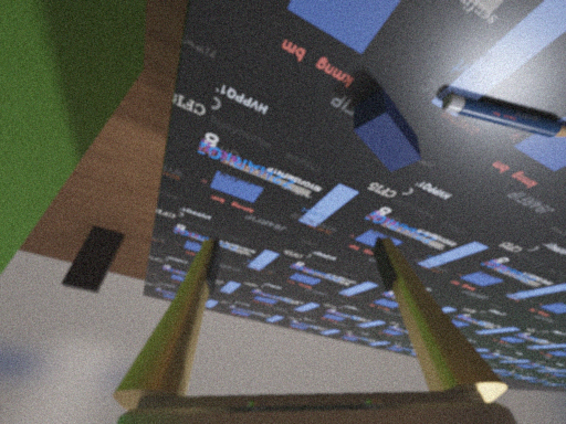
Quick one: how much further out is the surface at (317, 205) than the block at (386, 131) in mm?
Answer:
136 mm
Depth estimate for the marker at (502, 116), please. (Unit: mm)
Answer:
198 mm
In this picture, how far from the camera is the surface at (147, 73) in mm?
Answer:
1272 mm
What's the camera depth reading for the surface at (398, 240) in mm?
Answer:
382 mm
